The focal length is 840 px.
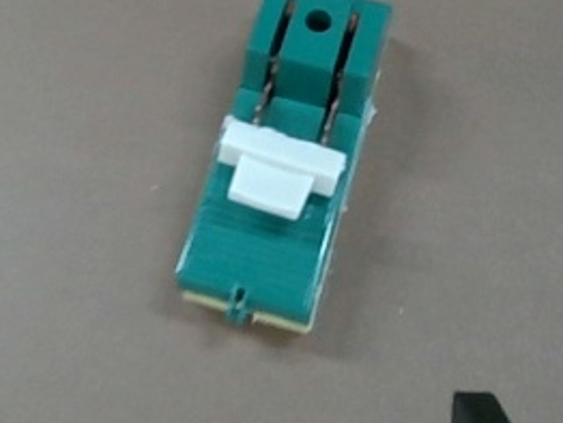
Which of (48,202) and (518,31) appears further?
(518,31)

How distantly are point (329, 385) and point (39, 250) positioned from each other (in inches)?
4.26

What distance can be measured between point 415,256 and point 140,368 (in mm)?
99

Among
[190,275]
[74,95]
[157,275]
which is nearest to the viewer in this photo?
[190,275]

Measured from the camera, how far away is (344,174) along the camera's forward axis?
0.882ft

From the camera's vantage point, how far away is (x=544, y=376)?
0.898 ft

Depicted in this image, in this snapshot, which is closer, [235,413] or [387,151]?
[235,413]

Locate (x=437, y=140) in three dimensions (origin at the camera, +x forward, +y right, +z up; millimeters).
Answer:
(302, 56, 26)

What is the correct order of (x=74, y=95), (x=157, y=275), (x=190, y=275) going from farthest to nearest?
(x=74, y=95) → (x=157, y=275) → (x=190, y=275)

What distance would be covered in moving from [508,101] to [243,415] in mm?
147

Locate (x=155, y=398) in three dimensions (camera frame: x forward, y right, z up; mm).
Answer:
(271, -40, -59)

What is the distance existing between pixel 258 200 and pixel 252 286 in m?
0.027

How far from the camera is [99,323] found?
28.0 centimetres

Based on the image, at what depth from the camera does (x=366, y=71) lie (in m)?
0.261

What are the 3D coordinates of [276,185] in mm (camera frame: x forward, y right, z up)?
(247, -2, 8)

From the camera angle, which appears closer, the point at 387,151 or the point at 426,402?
the point at 426,402

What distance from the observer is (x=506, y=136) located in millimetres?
303

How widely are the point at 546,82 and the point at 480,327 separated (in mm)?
98

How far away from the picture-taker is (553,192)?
296 millimetres

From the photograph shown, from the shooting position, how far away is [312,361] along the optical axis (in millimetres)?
275

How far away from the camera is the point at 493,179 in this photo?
29.7 centimetres

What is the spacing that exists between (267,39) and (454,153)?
0.274 feet

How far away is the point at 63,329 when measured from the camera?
27.9 cm
